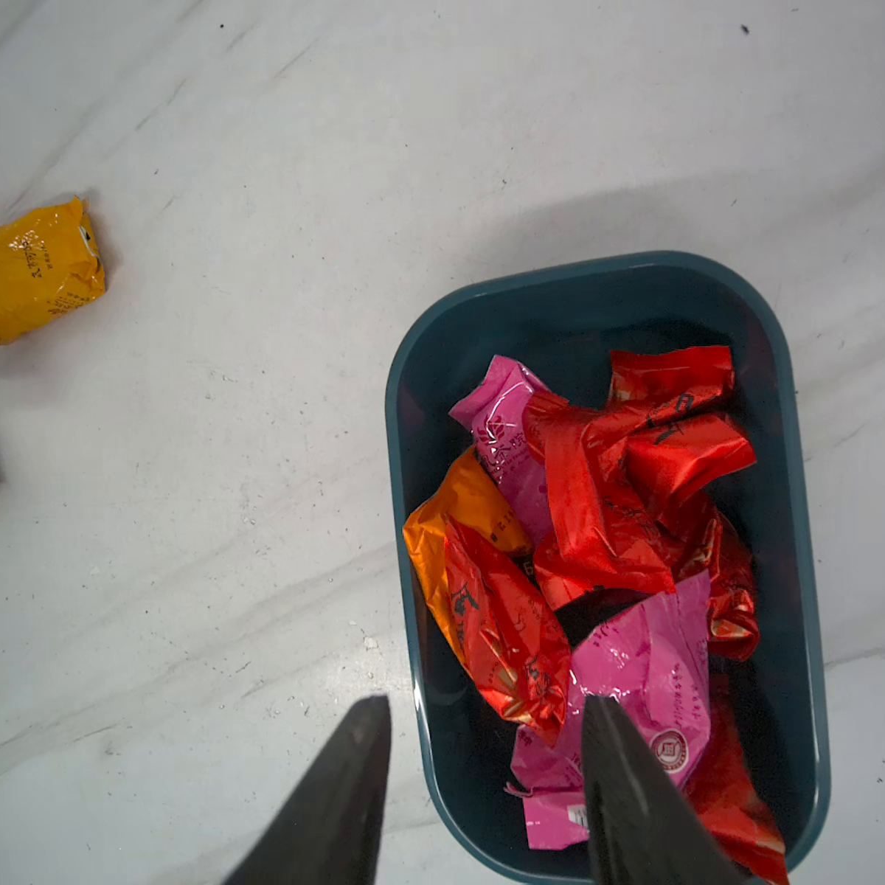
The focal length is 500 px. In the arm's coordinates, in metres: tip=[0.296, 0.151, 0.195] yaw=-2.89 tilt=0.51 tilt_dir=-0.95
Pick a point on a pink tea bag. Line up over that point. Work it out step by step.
Pink tea bag: at (639, 661)
Where the gripper would land: (545, 576)
Gap right in the image ≈ 0.037 m
Gap up in the image ≈ -0.026 m
Image right, in the arm's axes = (cos(yaw), sin(yaw)) = (cos(-2.89), sin(-2.89)) = (-0.969, -0.249)
Image up, in the arm's axes = (-sin(yaw), cos(yaw)) = (0.249, -0.969)
Move = gap right * image right + gap up * image up = 0.037 * (-0.969, -0.249) + (-0.026) * (0.249, -0.969) = (-0.042, 0.016) m
Goal = tip + move = (0.296, 0.151) + (-0.042, 0.016) = (0.254, 0.167) m
Length of the move = sqrt((-0.042)^2 + 0.016^2) = 0.045 m
Lined up already (within 0.02 m)? 0.045 >= 0.02, so no
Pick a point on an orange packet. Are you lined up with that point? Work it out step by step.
Orange packet: at (29, 271)
Where the gripper would land: (545, 576)
Gap right in the image ≈ -0.319 m
Gap up in the image ≈ 0.147 m
Image right, in the arm's axes = (cos(yaw), sin(yaw)) = (cos(-2.89), sin(-2.89)) = (-0.969, -0.249)
Image up, in the arm's axes = (-sin(yaw), cos(yaw)) = (0.249, -0.969)
Move = gap right * image right + gap up * image up = -0.319 * (-0.969, -0.249) + 0.147 * (0.249, -0.969) = (0.346, -0.063) m
Goal = tip + move = (0.296, 0.151) + (0.346, -0.063) = (0.642, 0.088) m
Length of the move = sqrt(0.346^2 + (-0.063)^2) = 0.352 m
Lined up (within 0.02 m)? 0.352 >= 0.02, so no
